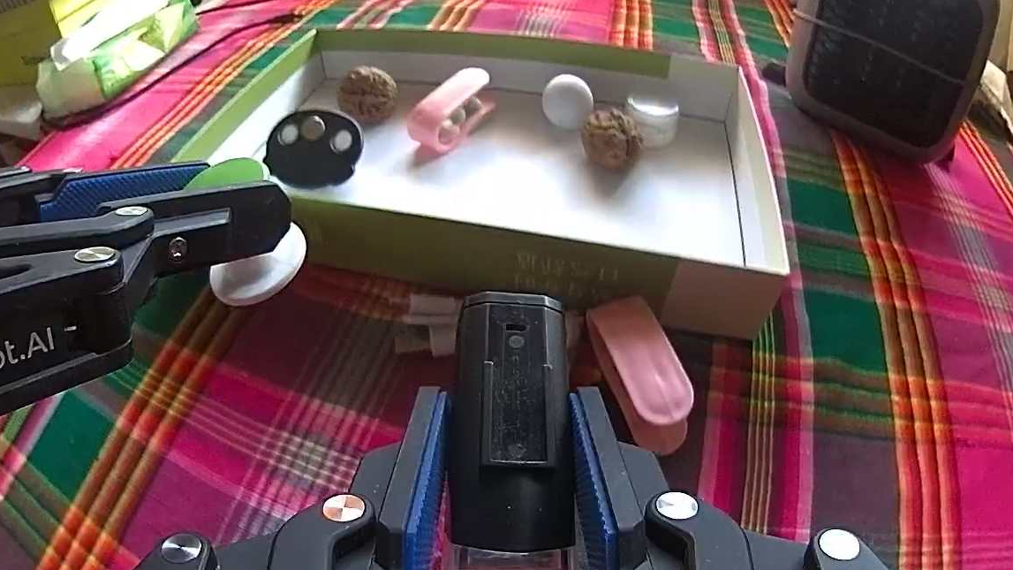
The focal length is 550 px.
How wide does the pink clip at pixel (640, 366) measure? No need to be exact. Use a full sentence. The true width of the pink clip at pixel (640, 366) is 2 centimetres.
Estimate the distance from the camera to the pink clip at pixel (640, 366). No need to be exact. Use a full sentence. The depth at the pink clip at pixel (640, 366) is 15 centimetres.
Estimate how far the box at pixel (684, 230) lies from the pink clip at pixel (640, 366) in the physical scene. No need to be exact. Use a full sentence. Taking depth into account, the pink clip at pixel (640, 366) and the box at pixel (684, 230) are 9 centimetres apart.
